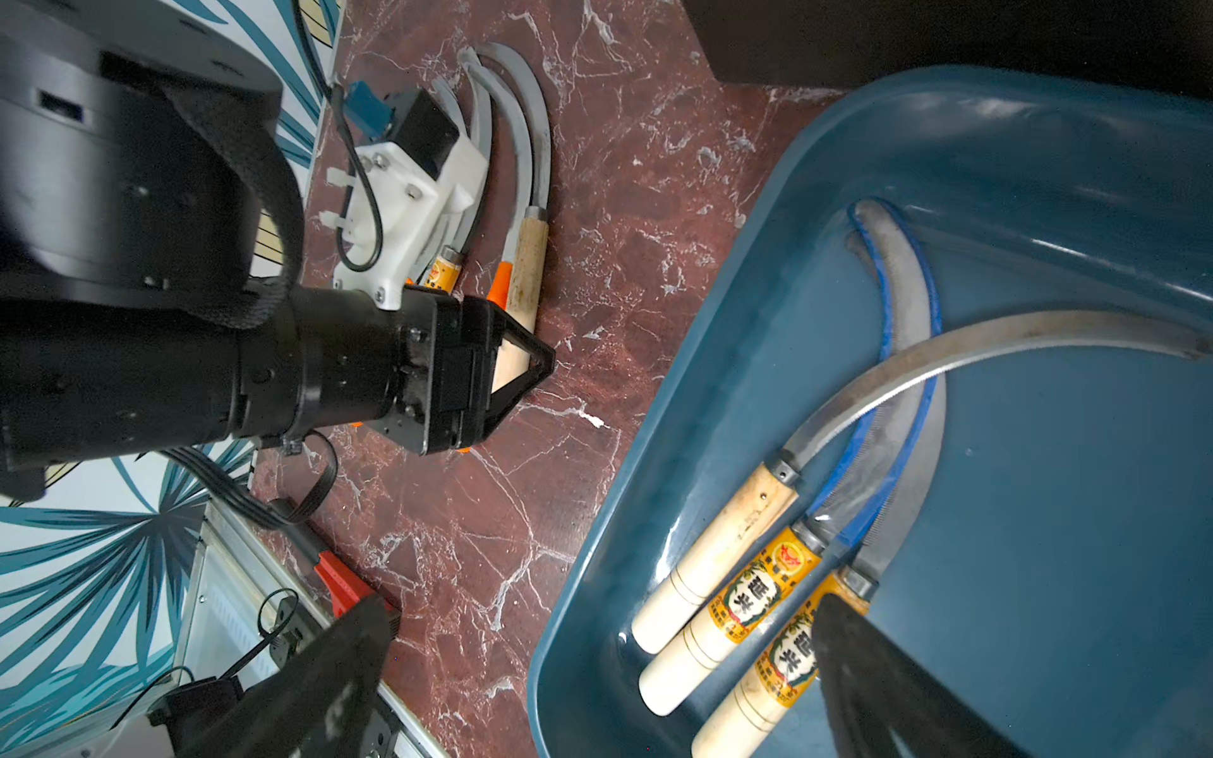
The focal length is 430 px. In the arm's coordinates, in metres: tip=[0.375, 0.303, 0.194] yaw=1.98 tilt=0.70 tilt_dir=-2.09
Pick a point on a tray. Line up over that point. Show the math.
Tray: at (1046, 598)
Going straight down, the gripper lands at: (731, 489)
Offset right in the image ≈ 0.134 m
Offset up in the image ≈ -0.032 m
Image right, in the arm's axes = (cos(yaw), sin(yaw)) = (cos(1.98), sin(1.98)) = (-0.398, 0.917)
Image up, in the arm's axes = (-sin(yaw), cos(yaw)) = (-0.917, -0.398)
Move = offset right × image right + offset up × image up = 0.134 × (-0.398, 0.917) + (-0.032) × (-0.917, -0.398) = (-0.024, 0.136) m
New position = tip + move = (0.375, 0.303) + (-0.024, 0.136) = (0.351, 0.439) m
Length of the move = √((-0.024)² + 0.136²) = 0.138 m
Already lined up (within 0.02 m)? 0.138 ≥ 0.02, so no
